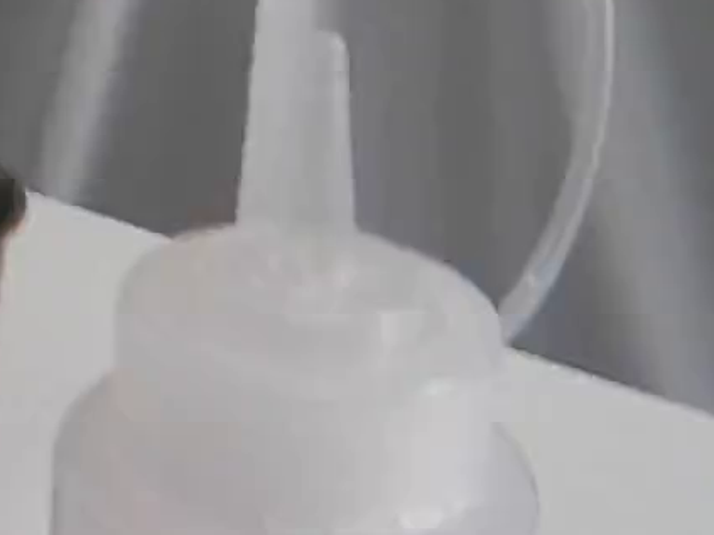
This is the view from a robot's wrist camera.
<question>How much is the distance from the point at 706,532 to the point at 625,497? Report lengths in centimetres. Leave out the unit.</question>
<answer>2.9</answer>
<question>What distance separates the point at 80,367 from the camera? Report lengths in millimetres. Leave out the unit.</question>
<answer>565</answer>
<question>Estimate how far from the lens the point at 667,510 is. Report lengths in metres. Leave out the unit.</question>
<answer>0.566</answer>
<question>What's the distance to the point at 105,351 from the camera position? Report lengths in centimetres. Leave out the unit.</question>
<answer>58.2</answer>
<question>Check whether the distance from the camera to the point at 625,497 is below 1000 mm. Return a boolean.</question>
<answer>true</answer>
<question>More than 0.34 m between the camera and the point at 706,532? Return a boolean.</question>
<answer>true</answer>
